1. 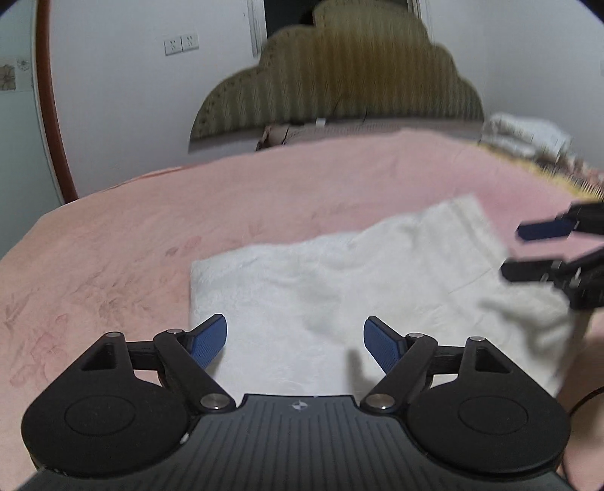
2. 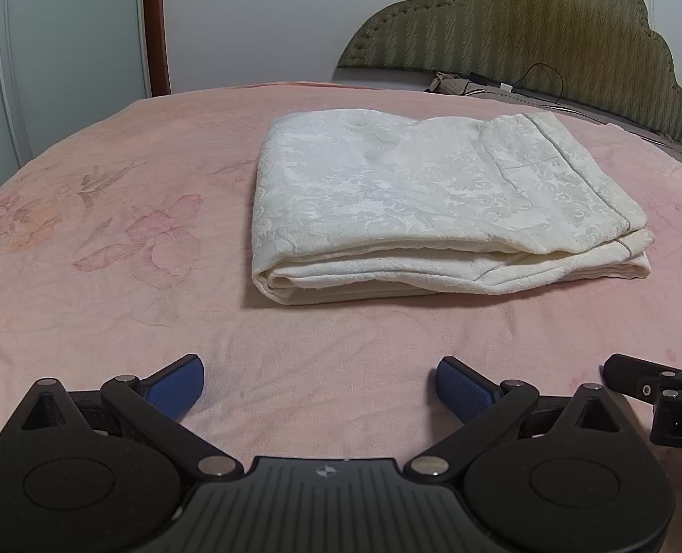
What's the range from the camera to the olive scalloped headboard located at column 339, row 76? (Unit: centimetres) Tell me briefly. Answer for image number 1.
Estimated at 127.1 cm.
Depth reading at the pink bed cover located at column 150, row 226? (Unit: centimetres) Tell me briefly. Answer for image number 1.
Estimated at 37.8 cm.
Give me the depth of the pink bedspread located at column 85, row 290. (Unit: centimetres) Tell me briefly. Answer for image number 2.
Estimated at 19.0 cm.
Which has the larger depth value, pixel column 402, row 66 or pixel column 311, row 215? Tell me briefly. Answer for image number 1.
Pixel column 402, row 66 is further away.
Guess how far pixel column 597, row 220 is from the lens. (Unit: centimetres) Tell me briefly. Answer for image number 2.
Around 21.9 cm.
